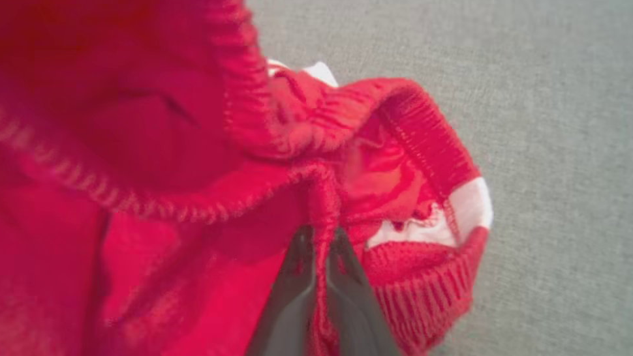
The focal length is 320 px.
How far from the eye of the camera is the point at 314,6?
19.7 centimetres

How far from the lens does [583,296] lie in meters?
0.108

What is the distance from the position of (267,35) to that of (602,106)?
17.2cm

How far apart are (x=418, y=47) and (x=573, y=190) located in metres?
0.100

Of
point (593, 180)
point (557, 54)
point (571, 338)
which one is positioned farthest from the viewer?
point (557, 54)

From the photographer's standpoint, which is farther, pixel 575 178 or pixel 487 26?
pixel 487 26

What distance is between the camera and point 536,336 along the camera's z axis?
0.345ft

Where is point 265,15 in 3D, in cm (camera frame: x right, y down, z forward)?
(-3.0, -9.5, 19.8)

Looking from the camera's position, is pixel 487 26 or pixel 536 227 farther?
pixel 487 26

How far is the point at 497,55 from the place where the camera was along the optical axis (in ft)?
0.535

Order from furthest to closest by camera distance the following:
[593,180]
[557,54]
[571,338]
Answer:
[557,54] → [593,180] → [571,338]

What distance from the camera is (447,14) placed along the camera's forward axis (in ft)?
0.593

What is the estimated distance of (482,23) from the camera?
17.4 cm

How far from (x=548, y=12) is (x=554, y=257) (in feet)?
0.450

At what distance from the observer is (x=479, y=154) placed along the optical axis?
0.455ft

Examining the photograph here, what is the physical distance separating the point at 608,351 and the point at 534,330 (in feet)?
0.084

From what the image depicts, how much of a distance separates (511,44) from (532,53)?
1.1 centimetres

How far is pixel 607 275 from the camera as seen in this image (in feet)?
0.361

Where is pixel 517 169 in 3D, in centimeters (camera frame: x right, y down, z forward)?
(8.5, -0.4, 13.3)

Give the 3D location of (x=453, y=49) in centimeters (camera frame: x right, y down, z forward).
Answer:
(7.0, -6.6, 16.8)

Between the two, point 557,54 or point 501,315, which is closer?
point 501,315

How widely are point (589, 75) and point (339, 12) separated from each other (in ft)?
0.435

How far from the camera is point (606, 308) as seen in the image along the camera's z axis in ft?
0.346
